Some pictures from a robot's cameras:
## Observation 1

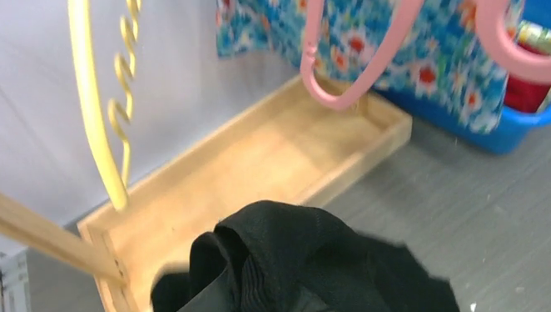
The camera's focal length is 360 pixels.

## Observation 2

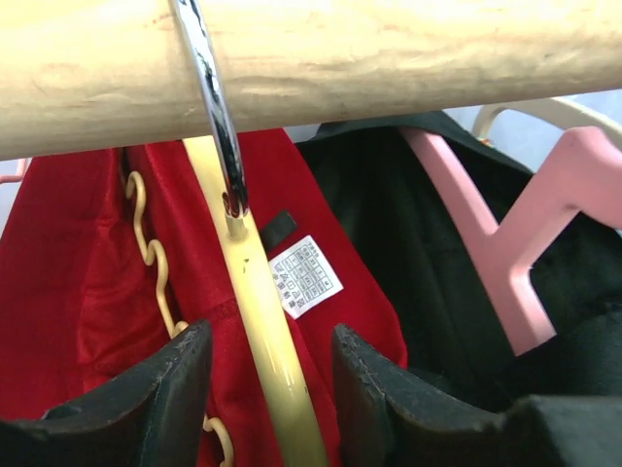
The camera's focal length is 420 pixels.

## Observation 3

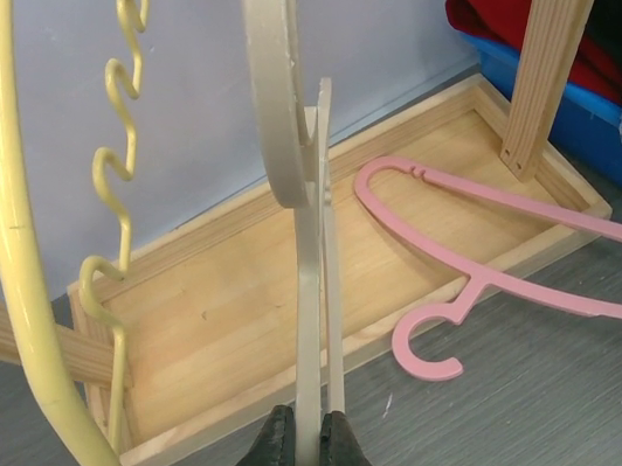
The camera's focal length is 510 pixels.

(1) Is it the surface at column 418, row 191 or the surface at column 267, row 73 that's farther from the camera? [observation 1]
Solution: surface at column 267, row 73
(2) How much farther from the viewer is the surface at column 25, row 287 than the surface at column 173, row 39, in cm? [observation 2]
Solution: 10.1
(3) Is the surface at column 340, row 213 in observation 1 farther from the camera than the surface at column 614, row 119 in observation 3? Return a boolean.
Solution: True
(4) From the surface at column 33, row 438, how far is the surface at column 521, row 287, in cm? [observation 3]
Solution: 43.6
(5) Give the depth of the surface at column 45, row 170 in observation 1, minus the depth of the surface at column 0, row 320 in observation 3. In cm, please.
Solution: 35.4
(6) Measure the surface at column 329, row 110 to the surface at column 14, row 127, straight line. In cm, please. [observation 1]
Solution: 54.5
